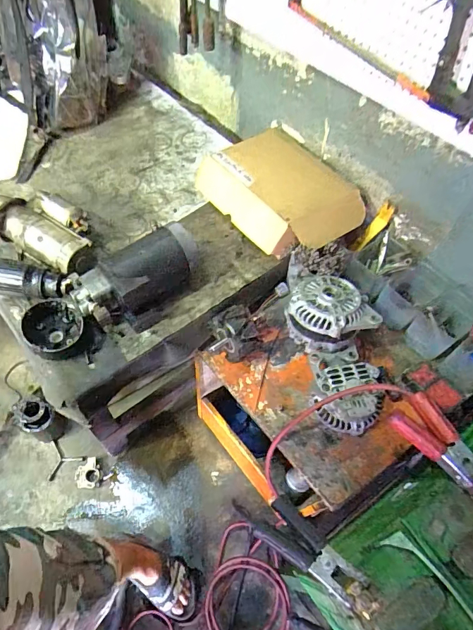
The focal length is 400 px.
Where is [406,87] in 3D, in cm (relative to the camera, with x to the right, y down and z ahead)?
(26.3, -35.2, 73.5)

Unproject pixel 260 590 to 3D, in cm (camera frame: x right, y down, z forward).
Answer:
(6.2, 74.1, 97.5)

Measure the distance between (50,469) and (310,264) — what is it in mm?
970

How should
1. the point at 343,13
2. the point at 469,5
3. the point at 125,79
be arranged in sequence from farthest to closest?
the point at 125,79, the point at 343,13, the point at 469,5

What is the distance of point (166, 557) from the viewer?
965 millimetres

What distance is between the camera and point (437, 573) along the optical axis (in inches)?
20.99

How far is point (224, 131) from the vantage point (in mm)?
1154

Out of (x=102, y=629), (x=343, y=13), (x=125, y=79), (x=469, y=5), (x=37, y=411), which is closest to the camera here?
(x=469, y=5)

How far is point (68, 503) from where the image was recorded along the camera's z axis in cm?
106.9

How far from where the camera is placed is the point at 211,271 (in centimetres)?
87.0

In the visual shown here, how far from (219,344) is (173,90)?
2.795 ft

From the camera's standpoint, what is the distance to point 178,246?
75.4 cm

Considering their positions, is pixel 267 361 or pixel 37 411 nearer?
pixel 267 361

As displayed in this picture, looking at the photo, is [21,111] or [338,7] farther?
[21,111]

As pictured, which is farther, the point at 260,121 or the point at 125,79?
the point at 125,79

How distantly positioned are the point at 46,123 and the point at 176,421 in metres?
0.924

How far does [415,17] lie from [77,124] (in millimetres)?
806

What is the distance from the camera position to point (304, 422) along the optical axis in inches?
30.44

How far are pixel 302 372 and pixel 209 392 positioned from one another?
33.6 cm

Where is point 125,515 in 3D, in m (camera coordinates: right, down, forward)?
(-0.332, 0.599, 1.067)

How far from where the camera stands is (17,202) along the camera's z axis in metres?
0.853

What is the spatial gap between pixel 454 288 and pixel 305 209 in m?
0.345

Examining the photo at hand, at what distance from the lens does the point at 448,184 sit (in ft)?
2.640
